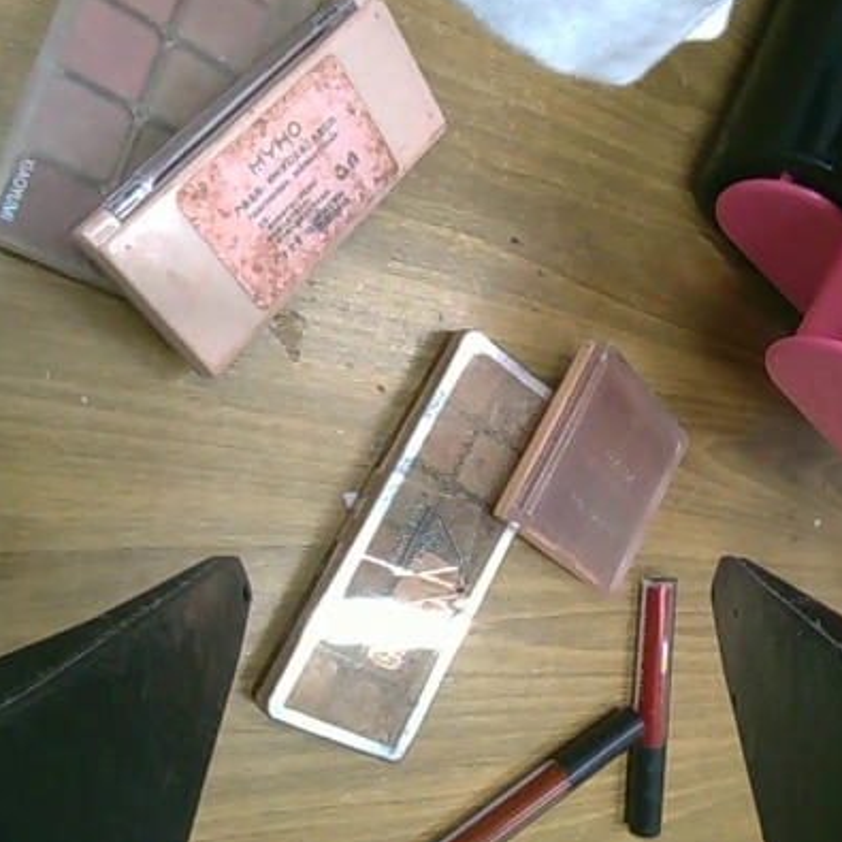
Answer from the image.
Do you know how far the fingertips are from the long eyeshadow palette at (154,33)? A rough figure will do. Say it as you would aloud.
sixteen centimetres

